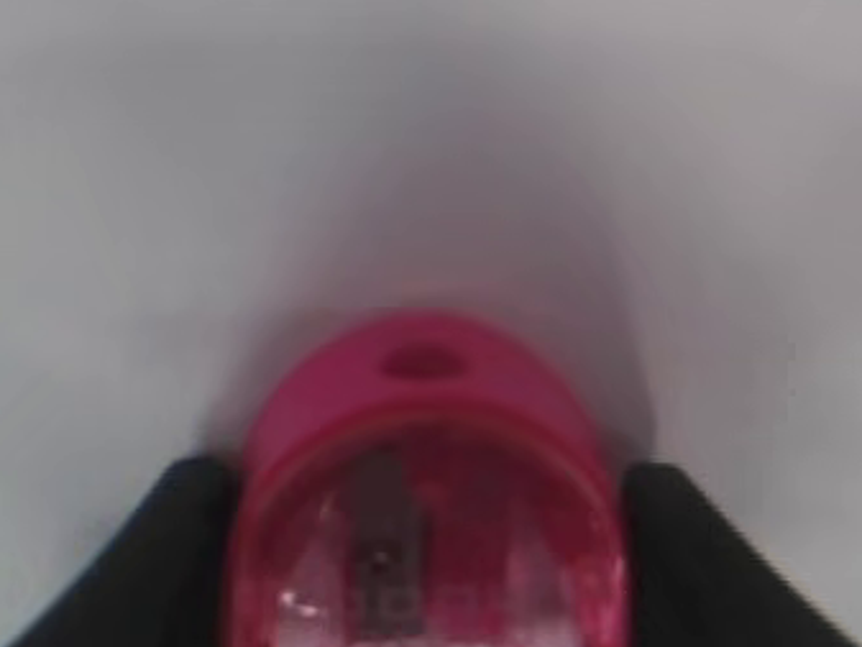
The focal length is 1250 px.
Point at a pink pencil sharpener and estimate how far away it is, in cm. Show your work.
Location: (428, 597)
Endpoints: (234, 540), (622, 540)
Apparent span = 622 − 234 = 388 px
Real span ≈ 3.3 cm
Distance from the camera = focal length × real span / apparent span = 1250 × 3.3 / 388 = 10.6 cm
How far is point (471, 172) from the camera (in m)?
0.110
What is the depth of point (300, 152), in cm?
10.9
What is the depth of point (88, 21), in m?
0.104
